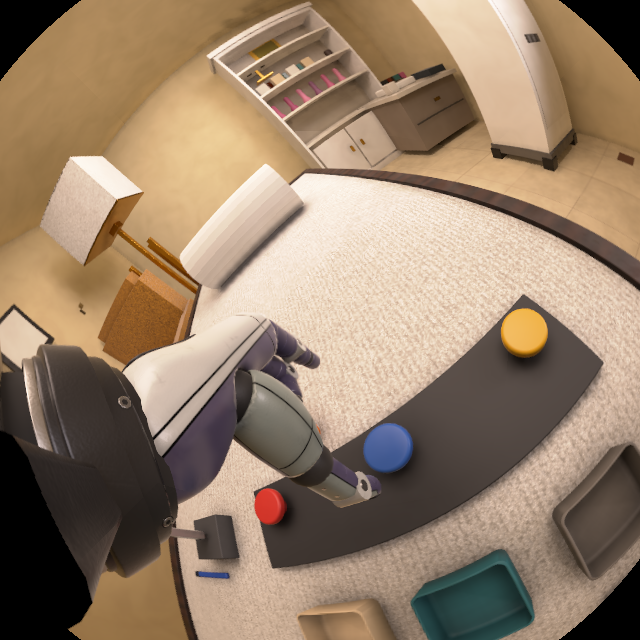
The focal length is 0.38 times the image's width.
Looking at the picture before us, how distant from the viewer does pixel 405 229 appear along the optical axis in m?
0.430

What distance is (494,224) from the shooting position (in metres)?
0.296

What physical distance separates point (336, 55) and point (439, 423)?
3.445 m

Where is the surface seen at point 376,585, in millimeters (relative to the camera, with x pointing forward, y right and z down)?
(137, 60, 283)

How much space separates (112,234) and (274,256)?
168.6 centimetres

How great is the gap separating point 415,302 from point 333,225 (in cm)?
40.0

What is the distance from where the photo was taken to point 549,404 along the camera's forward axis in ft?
0.462

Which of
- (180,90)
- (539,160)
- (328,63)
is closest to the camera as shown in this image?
(539,160)

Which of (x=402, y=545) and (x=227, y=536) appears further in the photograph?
(x=227, y=536)

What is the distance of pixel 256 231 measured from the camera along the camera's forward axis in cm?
85.4

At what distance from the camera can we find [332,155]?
228.7 centimetres

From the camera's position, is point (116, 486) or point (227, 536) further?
point (227, 536)

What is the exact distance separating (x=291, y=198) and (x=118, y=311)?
176.1 cm

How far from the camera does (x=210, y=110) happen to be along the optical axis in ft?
6.355

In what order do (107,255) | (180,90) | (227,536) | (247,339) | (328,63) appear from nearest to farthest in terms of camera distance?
(247,339)
(227,536)
(180,90)
(328,63)
(107,255)

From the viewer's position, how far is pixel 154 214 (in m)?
2.458

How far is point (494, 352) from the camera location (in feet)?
0.679

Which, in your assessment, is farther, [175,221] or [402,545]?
[175,221]

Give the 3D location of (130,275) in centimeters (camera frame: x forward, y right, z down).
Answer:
(147.1, -150.0, -35.2)

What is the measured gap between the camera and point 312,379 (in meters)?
0.373

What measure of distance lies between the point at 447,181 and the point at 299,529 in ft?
2.186

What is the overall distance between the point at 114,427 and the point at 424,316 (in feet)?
1.083

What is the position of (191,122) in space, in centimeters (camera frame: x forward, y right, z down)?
(194.9, -158.1, -242.9)
